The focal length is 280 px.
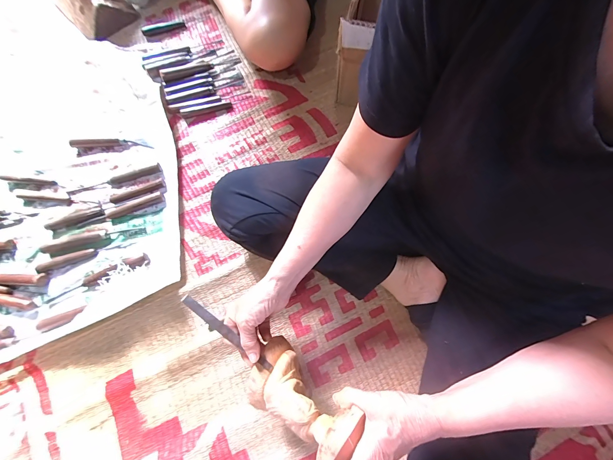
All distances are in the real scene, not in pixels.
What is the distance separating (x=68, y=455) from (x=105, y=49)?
76.9cm

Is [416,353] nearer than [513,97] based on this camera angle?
No

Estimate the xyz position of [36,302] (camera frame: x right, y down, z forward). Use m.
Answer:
(-0.473, 0.126, 0.487)

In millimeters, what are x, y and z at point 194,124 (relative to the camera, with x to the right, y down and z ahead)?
(-242, -229, 602)

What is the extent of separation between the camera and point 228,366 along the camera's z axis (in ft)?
1.580

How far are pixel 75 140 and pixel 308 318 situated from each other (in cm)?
58.4

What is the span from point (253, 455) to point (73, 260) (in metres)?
0.464

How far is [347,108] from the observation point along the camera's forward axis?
24.35 inches

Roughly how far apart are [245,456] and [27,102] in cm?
81.2

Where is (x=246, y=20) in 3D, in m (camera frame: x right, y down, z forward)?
(-0.113, -0.398, 0.529)

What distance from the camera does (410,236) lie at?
0.409 m

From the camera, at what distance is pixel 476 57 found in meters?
0.174

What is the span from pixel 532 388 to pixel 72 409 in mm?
649

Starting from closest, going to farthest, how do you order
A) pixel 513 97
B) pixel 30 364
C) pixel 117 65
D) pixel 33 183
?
pixel 513 97 < pixel 30 364 < pixel 33 183 < pixel 117 65

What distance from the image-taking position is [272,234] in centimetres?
43.4

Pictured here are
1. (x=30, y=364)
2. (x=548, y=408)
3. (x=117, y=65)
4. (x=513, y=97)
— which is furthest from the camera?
(x=117, y=65)

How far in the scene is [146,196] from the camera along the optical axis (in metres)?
0.545

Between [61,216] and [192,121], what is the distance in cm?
31.4

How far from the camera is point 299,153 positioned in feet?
1.933

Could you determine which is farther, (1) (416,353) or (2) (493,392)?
(1) (416,353)

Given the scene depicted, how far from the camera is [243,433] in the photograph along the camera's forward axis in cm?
44.5

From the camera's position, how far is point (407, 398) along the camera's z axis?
1.018 feet

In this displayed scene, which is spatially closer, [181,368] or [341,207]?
[341,207]
